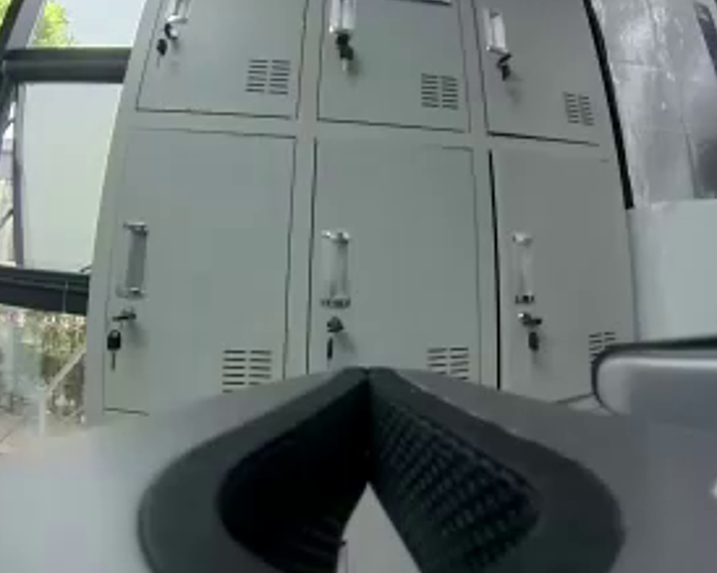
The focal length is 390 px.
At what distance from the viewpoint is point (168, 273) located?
0.537 metres

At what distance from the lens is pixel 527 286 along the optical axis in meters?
0.616

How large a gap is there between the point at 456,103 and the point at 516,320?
1.232 ft

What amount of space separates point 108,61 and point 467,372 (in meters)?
1.558

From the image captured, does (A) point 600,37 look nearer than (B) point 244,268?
No

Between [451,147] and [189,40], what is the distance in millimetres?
472

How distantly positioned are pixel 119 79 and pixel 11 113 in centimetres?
48.9

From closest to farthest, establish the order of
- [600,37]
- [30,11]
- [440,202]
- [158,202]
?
[158,202], [440,202], [600,37], [30,11]

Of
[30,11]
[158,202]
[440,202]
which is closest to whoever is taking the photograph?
[158,202]

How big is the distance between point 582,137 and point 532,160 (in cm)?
13.6

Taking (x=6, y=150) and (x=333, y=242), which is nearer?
(x=333, y=242)

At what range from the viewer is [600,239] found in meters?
0.648

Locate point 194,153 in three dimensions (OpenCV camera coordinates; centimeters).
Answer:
(-24.6, -18.9, 53.9)

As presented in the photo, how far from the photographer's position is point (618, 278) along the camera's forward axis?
65.4 centimetres

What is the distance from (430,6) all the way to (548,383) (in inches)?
27.60

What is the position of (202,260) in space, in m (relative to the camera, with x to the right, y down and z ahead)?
(-0.220, -0.031, 0.544)

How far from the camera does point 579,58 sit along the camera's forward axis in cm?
65.0

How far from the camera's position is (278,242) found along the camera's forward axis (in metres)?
0.560

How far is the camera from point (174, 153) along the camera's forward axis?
0.534 m

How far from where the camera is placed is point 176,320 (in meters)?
0.540

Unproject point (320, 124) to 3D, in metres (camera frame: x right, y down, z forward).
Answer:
(-0.061, -0.246, 0.567)

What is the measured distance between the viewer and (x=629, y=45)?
70.3 cm

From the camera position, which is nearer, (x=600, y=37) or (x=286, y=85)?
(x=286, y=85)
